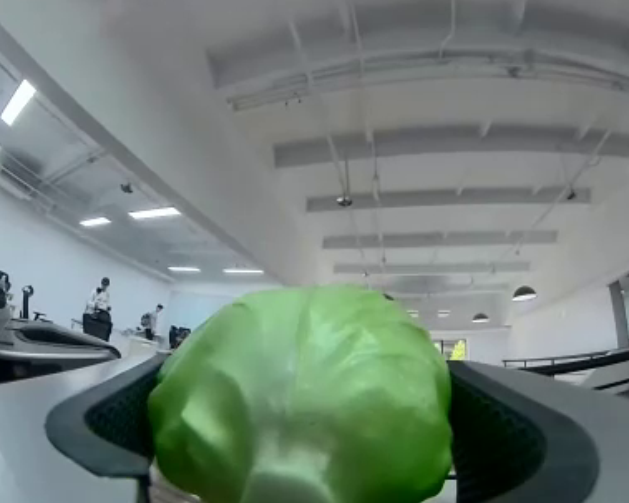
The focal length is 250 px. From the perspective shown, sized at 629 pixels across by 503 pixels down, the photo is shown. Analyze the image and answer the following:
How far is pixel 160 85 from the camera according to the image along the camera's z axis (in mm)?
1544

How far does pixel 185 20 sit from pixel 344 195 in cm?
246.1

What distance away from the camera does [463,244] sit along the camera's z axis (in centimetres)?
513.5

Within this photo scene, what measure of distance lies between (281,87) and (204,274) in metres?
6.244

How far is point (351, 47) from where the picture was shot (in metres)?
1.749

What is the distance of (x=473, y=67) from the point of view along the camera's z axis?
1.695 m

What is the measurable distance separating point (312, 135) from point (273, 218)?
1308 mm

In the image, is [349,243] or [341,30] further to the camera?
[349,243]

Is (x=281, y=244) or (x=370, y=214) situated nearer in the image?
(x=281, y=244)

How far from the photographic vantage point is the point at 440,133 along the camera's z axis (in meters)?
2.765

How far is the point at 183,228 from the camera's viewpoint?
5.947 metres

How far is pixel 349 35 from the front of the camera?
1.709 metres

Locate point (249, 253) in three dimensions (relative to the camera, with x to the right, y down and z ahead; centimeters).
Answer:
(-81.7, 2.2, 311.8)

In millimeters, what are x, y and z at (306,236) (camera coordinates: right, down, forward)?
(-168, -304, 5087)

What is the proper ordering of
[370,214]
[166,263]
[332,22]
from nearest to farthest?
[332,22], [370,214], [166,263]

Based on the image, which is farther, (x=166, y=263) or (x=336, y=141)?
(x=166, y=263)

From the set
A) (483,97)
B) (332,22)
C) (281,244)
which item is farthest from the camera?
(281,244)

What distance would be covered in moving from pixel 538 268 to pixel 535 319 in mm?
1337

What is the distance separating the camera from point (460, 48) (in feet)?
5.106

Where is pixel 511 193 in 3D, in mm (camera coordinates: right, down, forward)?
(3466, -994, 3706)

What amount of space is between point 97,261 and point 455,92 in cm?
801.2

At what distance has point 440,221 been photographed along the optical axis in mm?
4825

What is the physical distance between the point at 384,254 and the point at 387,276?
1190mm
